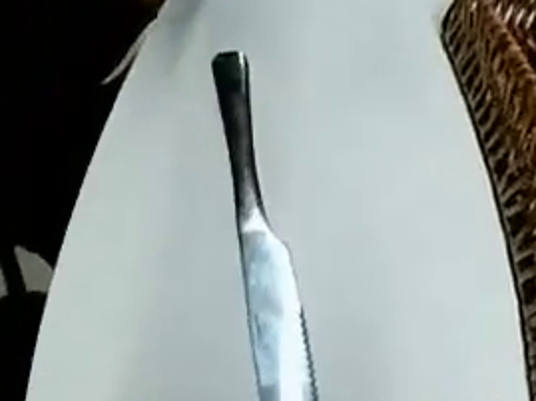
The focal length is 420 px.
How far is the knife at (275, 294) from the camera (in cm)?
15.3
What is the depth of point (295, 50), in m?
0.219
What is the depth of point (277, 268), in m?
0.156
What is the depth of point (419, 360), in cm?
13.8
